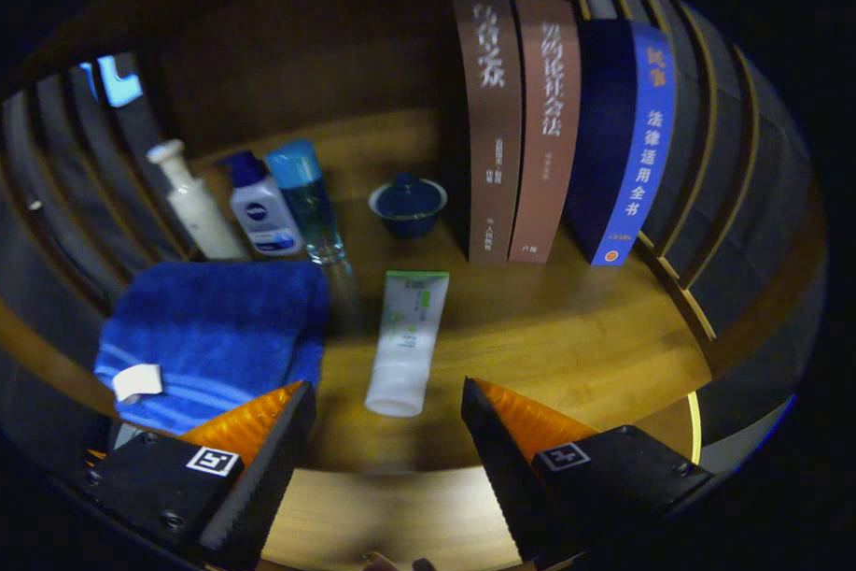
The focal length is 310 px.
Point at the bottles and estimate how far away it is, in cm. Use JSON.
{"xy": [260, 207], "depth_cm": 27.4}
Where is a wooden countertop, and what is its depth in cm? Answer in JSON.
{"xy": [578, 339], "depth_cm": 20.1}
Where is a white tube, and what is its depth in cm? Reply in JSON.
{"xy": [406, 343], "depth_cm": 21.8}
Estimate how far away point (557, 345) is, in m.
0.202
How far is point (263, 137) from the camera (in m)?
0.325
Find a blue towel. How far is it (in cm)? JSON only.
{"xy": [219, 339], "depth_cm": 17.5}
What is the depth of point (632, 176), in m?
0.167
